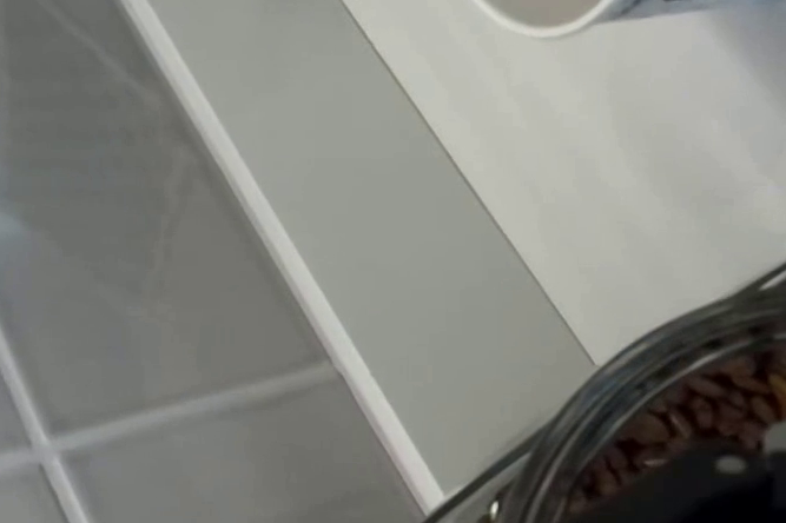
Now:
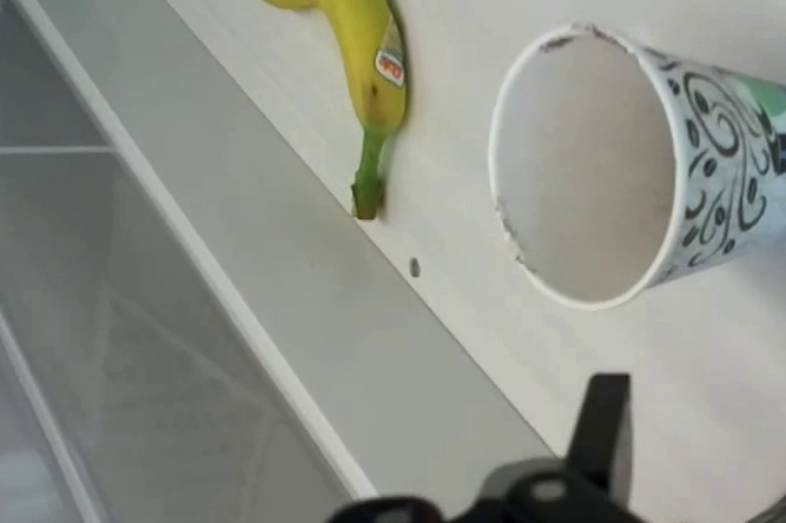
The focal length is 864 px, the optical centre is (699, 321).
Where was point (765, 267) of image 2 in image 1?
[755, 30]
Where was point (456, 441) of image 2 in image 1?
[382, 190]
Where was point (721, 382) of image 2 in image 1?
[685, 163]
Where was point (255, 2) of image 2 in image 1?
out of view
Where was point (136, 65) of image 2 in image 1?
out of view
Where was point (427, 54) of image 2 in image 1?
out of view
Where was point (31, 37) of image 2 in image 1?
out of view
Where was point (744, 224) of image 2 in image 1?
out of view
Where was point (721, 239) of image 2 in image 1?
out of view
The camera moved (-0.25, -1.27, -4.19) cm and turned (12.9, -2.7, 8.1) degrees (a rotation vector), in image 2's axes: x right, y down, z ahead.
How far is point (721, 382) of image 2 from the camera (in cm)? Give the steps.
In image 1: (685, 163)
Lens distortion: small
Without the rotation = (685, 163) rotated by (-12.9, 2.7, -8.1) degrees = (718, 359)
Shift in y = 359 - 382 = -23 px
Pixels from centre = 359 - 321 = 38 px
Depth = (focal length · move down - pixels from centre · move ahead) / shift = (864 · (-1.27) - 38 · (-4.19)) / (-23) = (-1097.28 - (-159.22)) / (-23) = -938.06 / (-23) = 40.8 cm
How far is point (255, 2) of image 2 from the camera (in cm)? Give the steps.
In image 1: out of view, so can't triangulate
Depth by eye ≈ 66.3 cm
